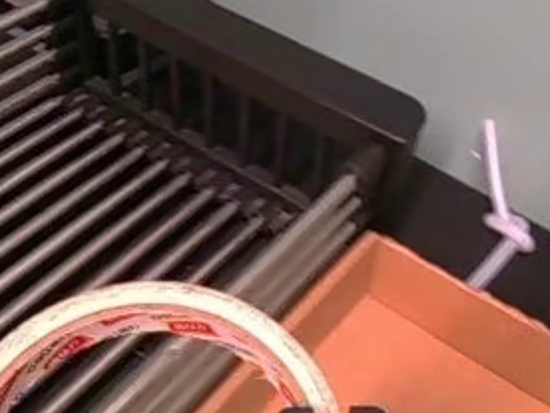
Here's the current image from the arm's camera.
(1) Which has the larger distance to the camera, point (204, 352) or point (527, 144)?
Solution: I'd go with point (527, 144).
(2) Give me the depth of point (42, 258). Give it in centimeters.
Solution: Looks like 36.2 cm.
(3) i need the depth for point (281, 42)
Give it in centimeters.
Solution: The depth is 36.5 cm.
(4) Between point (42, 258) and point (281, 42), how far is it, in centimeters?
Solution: The distance is about 14.8 cm.
